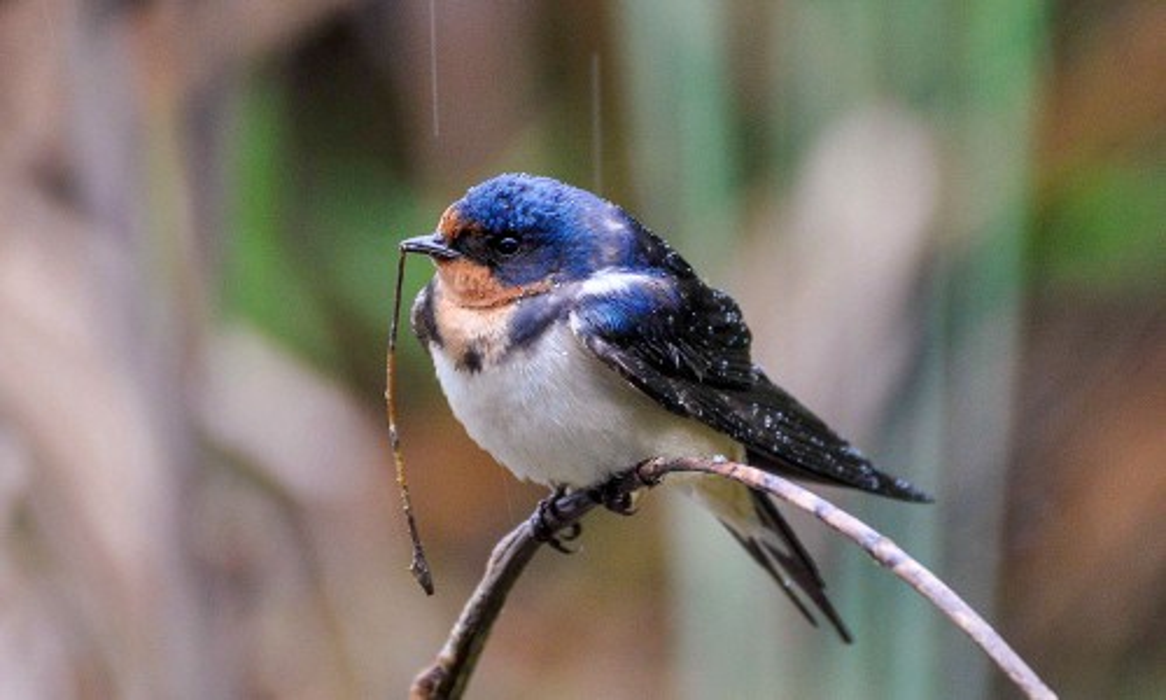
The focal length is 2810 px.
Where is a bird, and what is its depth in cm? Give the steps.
Location: (616, 365)
Opposite edges: (425, 234), (850, 635)
Size in the image = sqrt((850 - 425)**2 + (635 - 234)**2) = 584 px
Physical size ~ 13.3 cm
Distance from the camera = focal length * physical size / size in the image = 2810 * 13.3 / 584 = 64.0 cm
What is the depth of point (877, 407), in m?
0.768
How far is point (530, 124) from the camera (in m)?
0.895
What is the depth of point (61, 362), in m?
0.833
